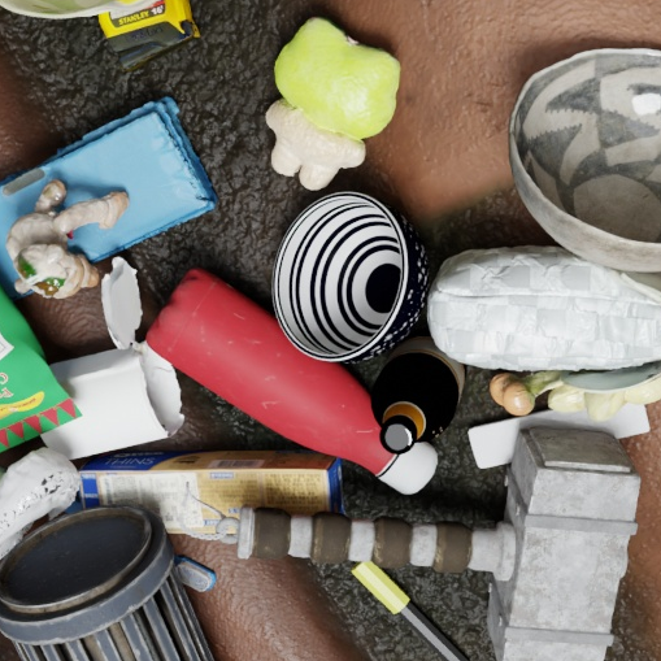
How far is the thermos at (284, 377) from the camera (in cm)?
89.8
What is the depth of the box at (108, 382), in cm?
91.6
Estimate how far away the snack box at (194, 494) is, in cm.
94.6
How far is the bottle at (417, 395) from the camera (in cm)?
82.3
